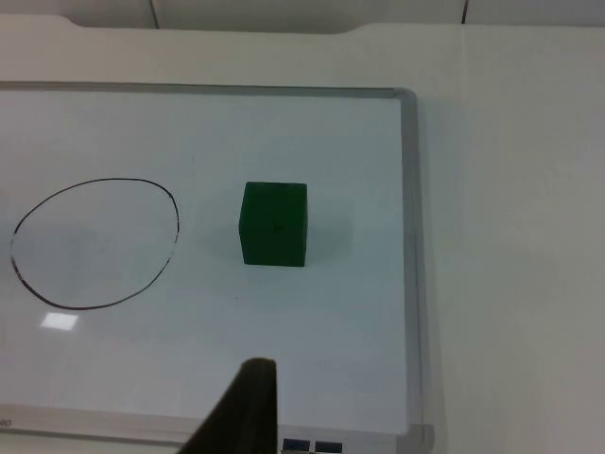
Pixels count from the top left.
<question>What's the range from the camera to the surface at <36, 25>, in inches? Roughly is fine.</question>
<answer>Roughly 29 inches from the viewpoint.</answer>
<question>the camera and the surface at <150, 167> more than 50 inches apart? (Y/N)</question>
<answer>N.</answer>
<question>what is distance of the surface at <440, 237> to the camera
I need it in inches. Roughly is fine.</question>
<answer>About 19 inches.</answer>
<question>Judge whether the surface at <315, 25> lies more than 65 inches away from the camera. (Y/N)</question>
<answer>N.</answer>
